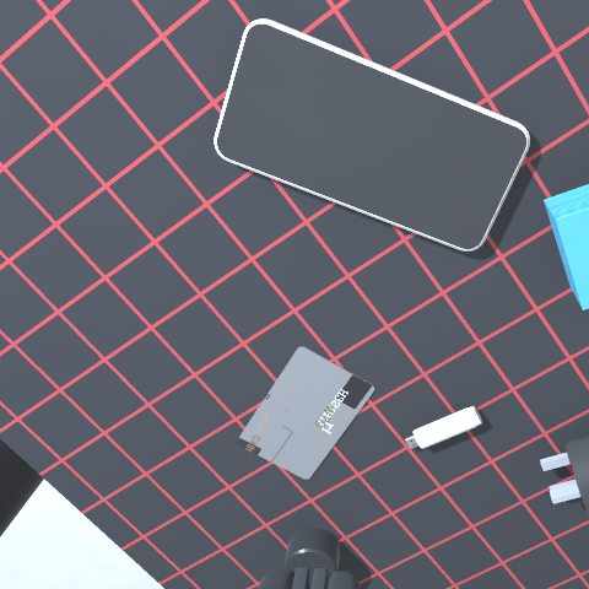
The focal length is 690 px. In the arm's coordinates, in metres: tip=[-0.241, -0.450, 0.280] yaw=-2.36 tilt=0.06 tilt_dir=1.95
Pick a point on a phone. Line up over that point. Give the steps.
Phone: at (367, 136)
Going straight down, the gripper lands at: (385, 156)
Error right in the picture ~ -0.010 m
Error up in the picture ~ 0.010 m
Picture right, in the arm's axes = (cos(yaw), sin(yaw)) = (cos(-2.36), sin(-2.36)) = (-0.710, -0.704)
Picture up, in the arm's axes = (-sin(yaw), cos(yaw)) = (0.704, -0.710)
Move = error right * picture right + error up * picture up = -0.010 * (-0.710, -0.704) + 0.010 * (0.704, -0.710) = (0.014, 0.000) m
Target = tip + move = (-0.241, -0.450) + (0.014, 0.000) = (-0.227, -0.450) m
Distance to move = sqrt(0.014**2 + 0.000**2) = 0.014 m
Lined up to begin with (within 0.02 m)? 0.014 < 0.02, so yes
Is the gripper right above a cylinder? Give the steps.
Cylinder: at (312, 551)
Going straight down, the gripper lands at: (385, 156)
Error right in the picture ~ -0.041 m
Error up in the picture ~ -0.259 m
Picture right, in the arm's axes = (cos(yaw), sin(yaw)) = (cos(-2.36), sin(-2.36)) = (-0.710, -0.704)
Picture up, in the arm's axes = (-sin(yaw), cos(yaw)) = (0.704, -0.710)
Move = error right * picture right + error up * picture up = -0.041 * (-0.710, -0.704) + (-0.259) * (0.704, -0.710) = (-0.153, 0.213) m
Target = tip + move = (-0.241, -0.450) + (-0.153, 0.213) = (-0.394, -0.237) m
Distance to move = sqrt((-0.153)**2 + 0.213**2) = 0.262 m
Lined up (within 0.02 m)? 0.262 >= 0.02, so no
